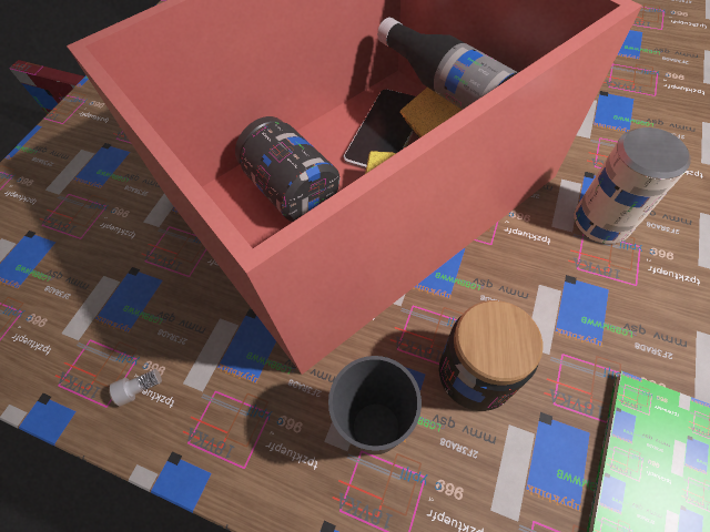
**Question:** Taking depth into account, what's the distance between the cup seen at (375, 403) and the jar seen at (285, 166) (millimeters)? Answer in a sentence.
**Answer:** The segment joining the cup seen at (375, 403) and the jar seen at (285, 166) has a length of 269 millimeters.

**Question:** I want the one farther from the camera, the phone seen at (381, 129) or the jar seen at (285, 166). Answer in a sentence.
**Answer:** Comparing how far the phone seen at (381, 129) and the jar seen at (285, 166) are from the camera, the farther is the phone.

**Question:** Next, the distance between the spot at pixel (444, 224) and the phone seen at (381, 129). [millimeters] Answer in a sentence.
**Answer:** The distance separating the spot at pixel (444, 224) and the phone seen at (381, 129) is roughly 240 millimeters.

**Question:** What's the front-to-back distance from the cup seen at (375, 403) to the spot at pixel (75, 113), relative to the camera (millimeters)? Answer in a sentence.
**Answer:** Compared with the cup seen at (375, 403), the spot at pixel (75, 113) is farther from the lens by 238 millimeters.

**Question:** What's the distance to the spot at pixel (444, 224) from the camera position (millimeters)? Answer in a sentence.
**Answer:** The depth of the spot at pixel (444, 224) is 433 millimeters.

